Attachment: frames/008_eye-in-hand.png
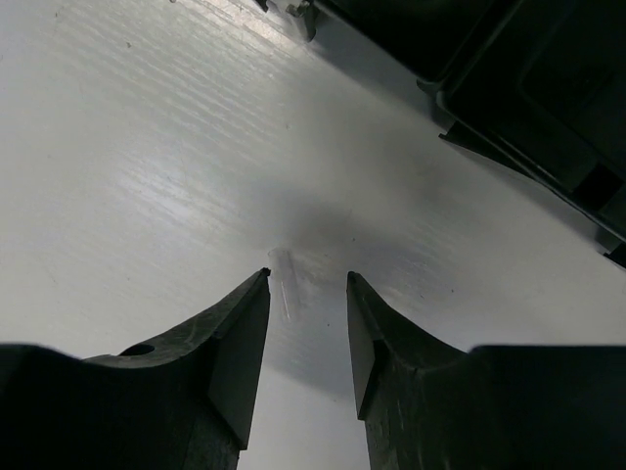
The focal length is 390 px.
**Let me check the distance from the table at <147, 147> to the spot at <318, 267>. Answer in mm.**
84

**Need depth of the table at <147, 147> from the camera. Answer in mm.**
148

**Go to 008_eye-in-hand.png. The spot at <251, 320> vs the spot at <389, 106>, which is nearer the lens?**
spot at <251, 320>

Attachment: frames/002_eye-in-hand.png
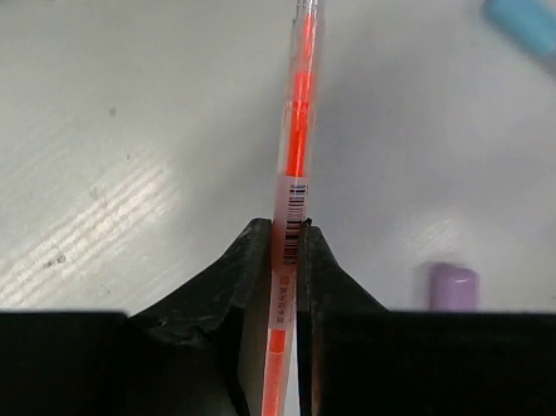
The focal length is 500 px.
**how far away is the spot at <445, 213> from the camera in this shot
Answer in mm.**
281

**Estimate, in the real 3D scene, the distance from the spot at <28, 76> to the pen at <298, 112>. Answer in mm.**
171

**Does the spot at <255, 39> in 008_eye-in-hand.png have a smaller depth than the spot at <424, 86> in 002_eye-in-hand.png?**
yes

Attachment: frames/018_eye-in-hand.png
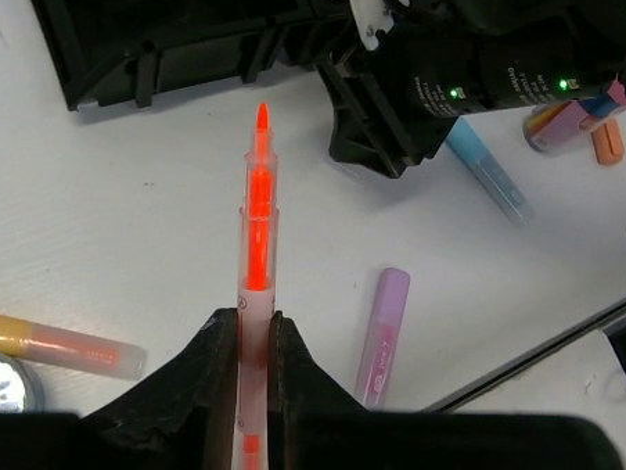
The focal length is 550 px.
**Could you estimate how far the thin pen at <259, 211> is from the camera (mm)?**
132

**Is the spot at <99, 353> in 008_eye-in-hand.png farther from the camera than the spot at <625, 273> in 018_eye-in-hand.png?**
no

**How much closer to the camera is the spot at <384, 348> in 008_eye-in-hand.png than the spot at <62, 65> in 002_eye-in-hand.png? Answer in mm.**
167

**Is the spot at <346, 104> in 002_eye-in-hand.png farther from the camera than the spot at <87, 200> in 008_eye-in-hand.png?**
yes

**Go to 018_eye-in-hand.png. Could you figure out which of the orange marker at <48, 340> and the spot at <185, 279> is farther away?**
spot at <185, 279>

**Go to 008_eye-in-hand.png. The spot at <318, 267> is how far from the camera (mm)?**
167

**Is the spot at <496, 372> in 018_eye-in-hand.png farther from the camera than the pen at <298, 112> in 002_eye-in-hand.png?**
yes

